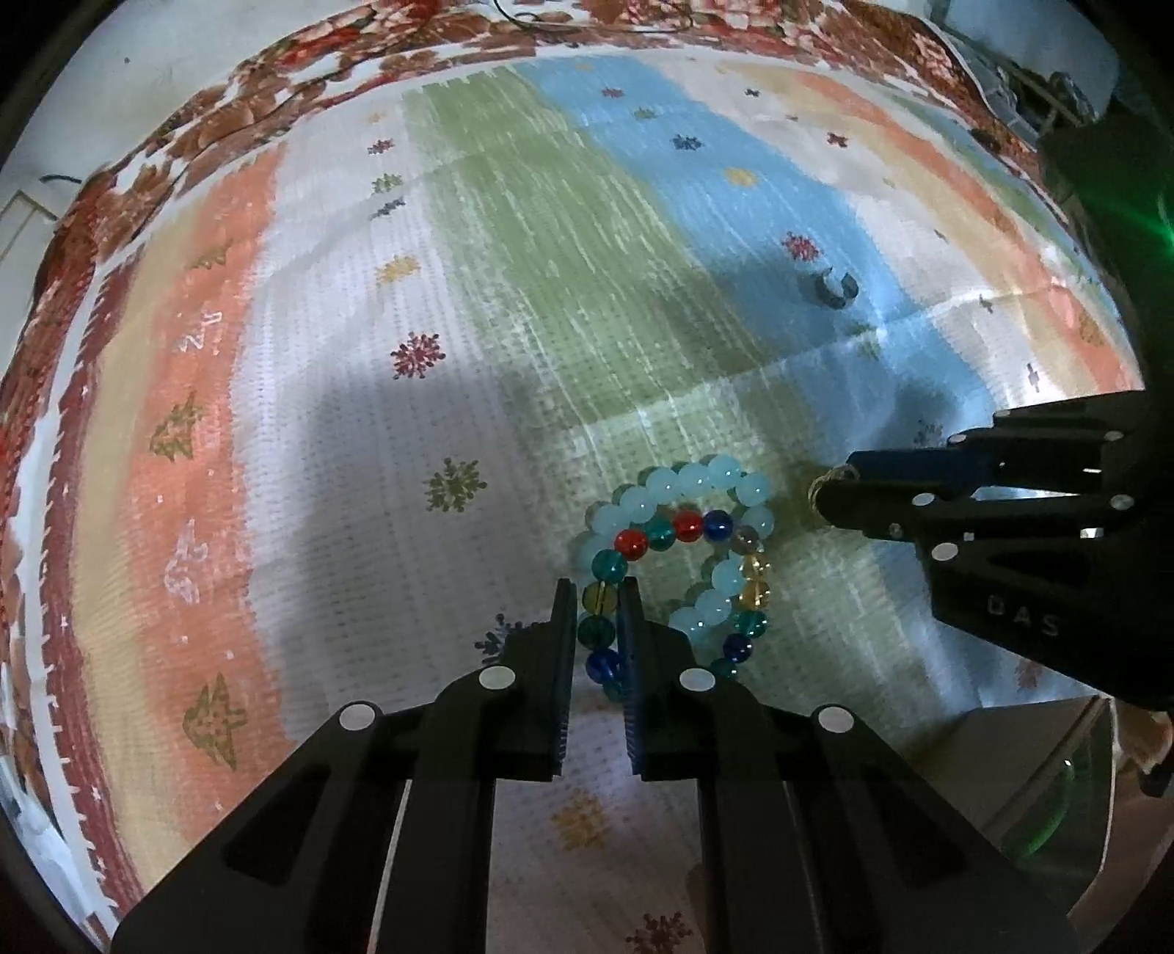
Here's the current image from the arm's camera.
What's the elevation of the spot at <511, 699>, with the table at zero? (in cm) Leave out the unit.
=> 6
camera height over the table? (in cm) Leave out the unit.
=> 14
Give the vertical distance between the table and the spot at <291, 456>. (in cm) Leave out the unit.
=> 0
